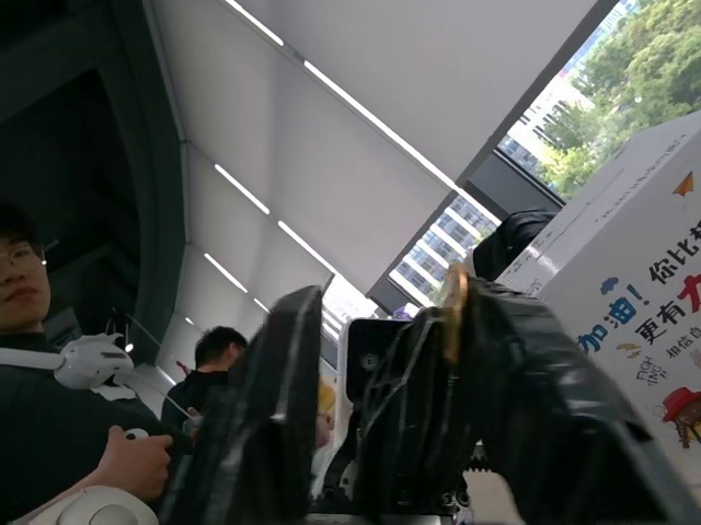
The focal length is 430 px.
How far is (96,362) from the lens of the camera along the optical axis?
2.143 feet

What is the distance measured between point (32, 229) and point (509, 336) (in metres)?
0.957

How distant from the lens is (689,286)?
0.224 metres

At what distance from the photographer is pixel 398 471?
0.103 m

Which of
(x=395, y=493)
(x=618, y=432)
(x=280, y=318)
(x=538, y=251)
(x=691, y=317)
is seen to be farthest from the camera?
(x=538, y=251)

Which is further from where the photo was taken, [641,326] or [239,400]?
[641,326]

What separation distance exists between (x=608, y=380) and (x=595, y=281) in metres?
0.205

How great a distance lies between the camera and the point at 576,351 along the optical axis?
0.216 feet

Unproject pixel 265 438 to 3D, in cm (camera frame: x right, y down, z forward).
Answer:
(-1.0, 2.5, 6.3)

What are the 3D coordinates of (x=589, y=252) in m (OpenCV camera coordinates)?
(0.140, -0.008, 0.240)

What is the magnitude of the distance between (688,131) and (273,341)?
26.1 cm

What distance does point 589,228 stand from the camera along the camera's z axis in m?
0.249

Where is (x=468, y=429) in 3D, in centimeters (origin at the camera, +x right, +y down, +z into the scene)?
(2.8, 3.5, 9.3)

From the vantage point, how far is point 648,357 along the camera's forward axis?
0.231m

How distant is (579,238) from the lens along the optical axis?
0.826 feet

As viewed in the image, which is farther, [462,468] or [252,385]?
[462,468]

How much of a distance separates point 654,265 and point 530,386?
218mm

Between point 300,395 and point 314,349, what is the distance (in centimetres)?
1.2

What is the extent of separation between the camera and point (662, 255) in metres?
0.228

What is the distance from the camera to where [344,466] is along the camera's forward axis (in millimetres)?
121

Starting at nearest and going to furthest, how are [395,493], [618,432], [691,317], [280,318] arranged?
[618,432], [280,318], [395,493], [691,317]

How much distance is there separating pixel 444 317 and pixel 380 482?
4.6 centimetres
